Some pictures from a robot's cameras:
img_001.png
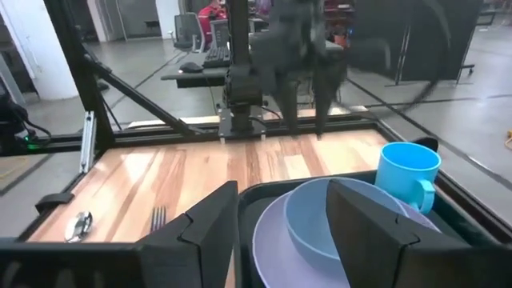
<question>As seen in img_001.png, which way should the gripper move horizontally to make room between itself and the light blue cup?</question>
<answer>left</answer>
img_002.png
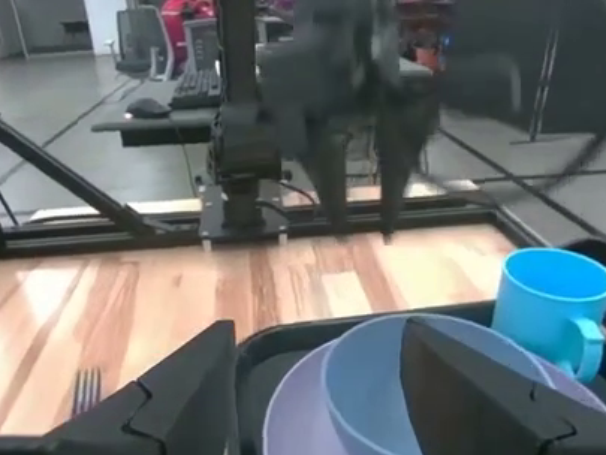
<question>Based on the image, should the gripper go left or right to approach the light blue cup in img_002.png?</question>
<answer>right</answer>
